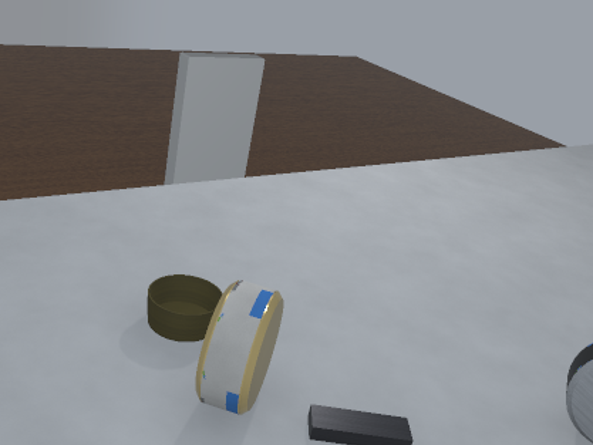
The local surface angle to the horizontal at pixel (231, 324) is 40°.
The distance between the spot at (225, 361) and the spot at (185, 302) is 0.16 meters.
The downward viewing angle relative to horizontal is 24°.
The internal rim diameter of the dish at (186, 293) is 0.06 meters.
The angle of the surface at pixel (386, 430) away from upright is 88°.
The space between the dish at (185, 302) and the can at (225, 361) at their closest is 0.03 meters.
